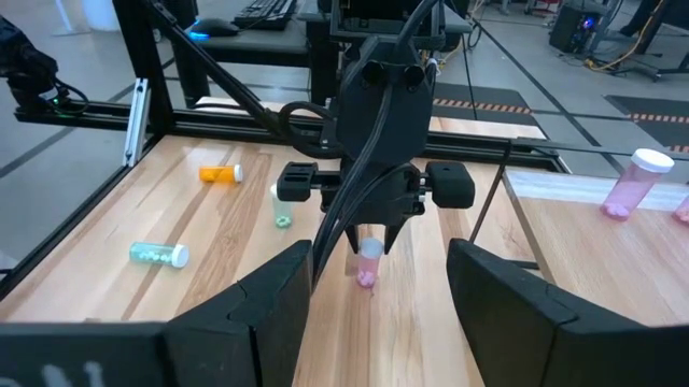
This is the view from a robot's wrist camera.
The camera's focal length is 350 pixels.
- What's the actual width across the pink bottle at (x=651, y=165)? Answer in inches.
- I'd estimate 1.0 in.
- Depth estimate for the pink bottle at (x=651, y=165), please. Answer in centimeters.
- Its depth is about 27.8 cm.
